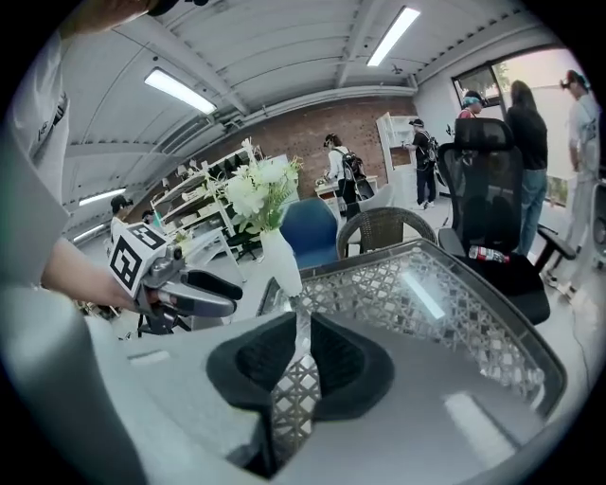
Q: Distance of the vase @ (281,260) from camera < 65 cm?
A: yes
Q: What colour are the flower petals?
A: White
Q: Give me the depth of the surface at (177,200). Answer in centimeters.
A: 305 cm
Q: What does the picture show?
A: A fisheye view past dark gripper jaws of a glass-topped table and a vase of flowers, in a large room with chairs, shelves and several people.
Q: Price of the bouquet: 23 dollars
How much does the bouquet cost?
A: The bouquet costs 23 dollars.
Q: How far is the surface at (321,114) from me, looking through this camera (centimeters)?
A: 247 cm
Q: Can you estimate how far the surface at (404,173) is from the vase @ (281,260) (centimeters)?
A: 312 cm
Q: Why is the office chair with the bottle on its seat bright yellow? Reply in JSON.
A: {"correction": "The office chair with the bottle on its seat is black, not bright yellow."}
